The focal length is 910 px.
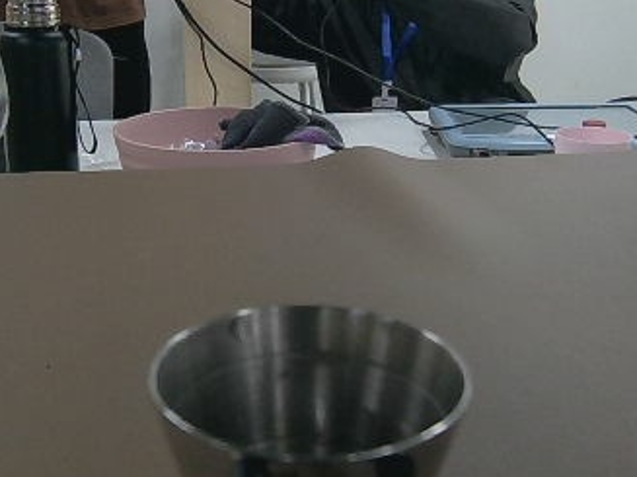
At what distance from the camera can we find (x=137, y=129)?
34.99 inches

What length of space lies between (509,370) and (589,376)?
3.2cm

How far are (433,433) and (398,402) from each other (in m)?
0.03

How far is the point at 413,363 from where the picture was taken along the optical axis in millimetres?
145

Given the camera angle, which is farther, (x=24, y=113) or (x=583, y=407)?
(x=24, y=113)

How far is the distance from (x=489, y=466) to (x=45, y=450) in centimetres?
15.7

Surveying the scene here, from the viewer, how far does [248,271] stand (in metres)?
0.49

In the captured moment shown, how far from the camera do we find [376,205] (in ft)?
1.99

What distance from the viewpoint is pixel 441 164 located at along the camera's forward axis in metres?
0.71

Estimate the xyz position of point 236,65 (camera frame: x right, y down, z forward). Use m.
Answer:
(-0.114, -0.242, 1.253)

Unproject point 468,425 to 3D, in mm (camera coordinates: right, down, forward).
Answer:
(56, 70, 347)

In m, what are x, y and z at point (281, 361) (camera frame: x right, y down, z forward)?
(-0.006, 0.021, 0.156)

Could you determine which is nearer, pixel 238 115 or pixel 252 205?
pixel 252 205

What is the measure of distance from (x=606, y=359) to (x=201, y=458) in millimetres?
315

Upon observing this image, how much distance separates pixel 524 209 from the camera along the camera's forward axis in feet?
1.98

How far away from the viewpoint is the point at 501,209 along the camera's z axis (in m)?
0.60

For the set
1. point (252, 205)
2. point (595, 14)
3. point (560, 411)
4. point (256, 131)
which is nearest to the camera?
point (560, 411)

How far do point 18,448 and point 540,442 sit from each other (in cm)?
18.8

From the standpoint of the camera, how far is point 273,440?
15.8cm

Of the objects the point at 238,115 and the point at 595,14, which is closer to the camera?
the point at 238,115

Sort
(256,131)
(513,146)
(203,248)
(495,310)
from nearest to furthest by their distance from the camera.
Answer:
(495,310) → (203,248) → (256,131) → (513,146)

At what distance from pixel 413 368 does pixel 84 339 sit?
0.29 meters

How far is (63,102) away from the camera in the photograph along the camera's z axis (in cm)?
85.8
